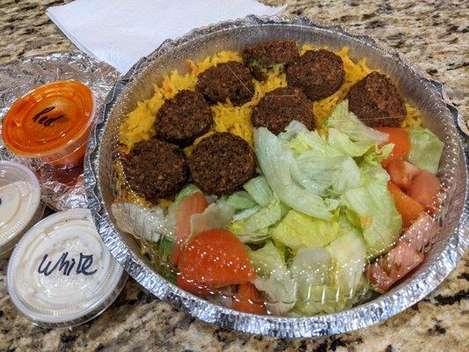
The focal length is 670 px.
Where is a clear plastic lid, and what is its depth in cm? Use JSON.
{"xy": [63, 271], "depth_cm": 40.4}
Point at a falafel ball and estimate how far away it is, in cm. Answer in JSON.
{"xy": [222, 163], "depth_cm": 39.6}
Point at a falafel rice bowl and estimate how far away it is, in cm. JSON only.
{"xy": [280, 179], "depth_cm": 38.9}
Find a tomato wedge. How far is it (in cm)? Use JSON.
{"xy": [214, 262], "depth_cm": 36.5}
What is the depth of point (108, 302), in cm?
39.2
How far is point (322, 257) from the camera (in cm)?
36.7
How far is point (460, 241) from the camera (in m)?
0.378
